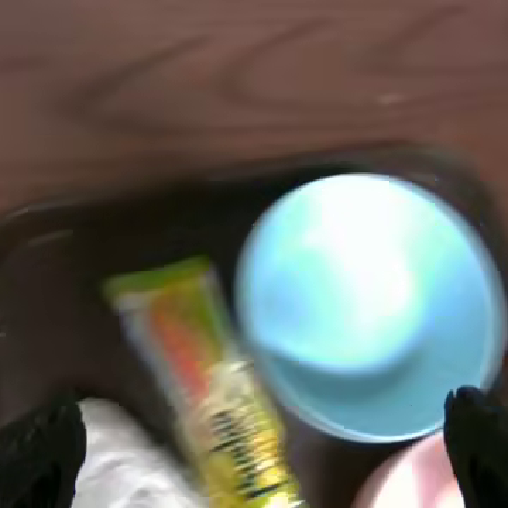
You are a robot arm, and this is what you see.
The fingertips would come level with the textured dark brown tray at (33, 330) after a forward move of one hundred seven millimetres.
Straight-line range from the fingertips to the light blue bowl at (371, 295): one hundred sixty-eight millimetres.
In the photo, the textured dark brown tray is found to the left of the gripper.
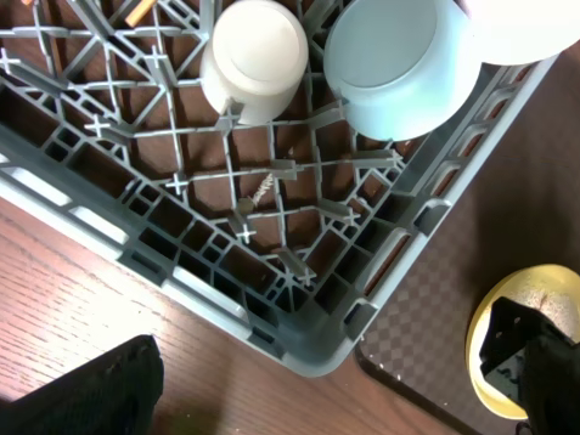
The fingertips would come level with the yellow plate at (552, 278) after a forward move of three hundred eight millimetres.
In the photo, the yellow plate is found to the right of the gripper.
